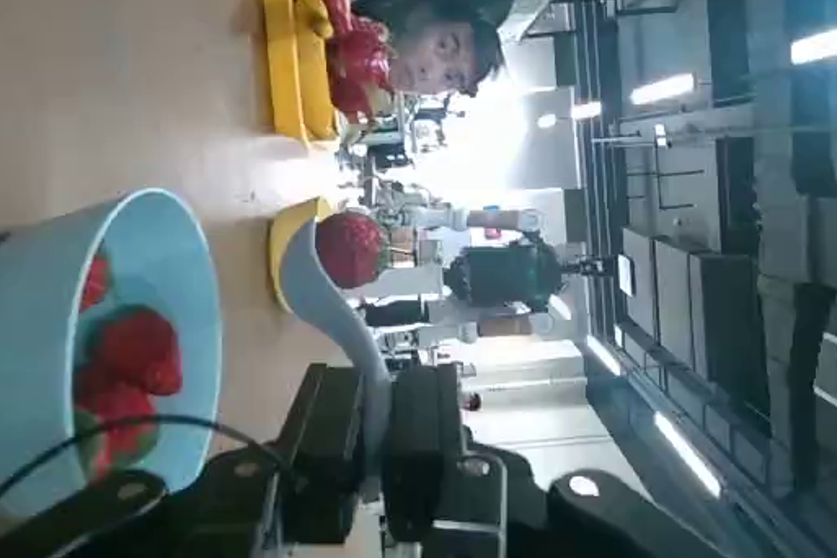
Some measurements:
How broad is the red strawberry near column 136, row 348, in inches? 1.3 inches
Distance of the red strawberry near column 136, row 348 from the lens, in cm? 24.2 centimetres
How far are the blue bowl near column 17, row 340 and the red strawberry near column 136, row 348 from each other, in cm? 7.4 centimetres
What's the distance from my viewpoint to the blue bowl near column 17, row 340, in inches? 6.7 inches
